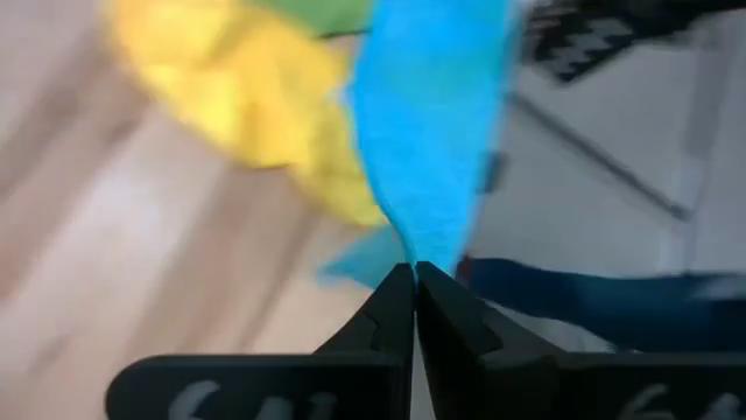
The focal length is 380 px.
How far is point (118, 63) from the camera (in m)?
0.360
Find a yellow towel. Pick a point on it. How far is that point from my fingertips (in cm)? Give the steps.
Where the fingertips would meet: pixel (411, 280), depth ≈ 11.0 cm
Yellow towel: pixel (247, 79), depth ≈ 38.1 cm
Forward = object depth - fingertip depth = 38.1 - 11.0 = 27.1 cm
Right of the fingertips ≈ -14.1 cm
Down from the fingertips ≈ -15.5 cm
Total distance = √(forward² + right² + down²) = √(27.1² + (-14.1)² + (-15.5)²) = 34.3 cm
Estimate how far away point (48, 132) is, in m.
0.331
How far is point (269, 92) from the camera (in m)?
0.382
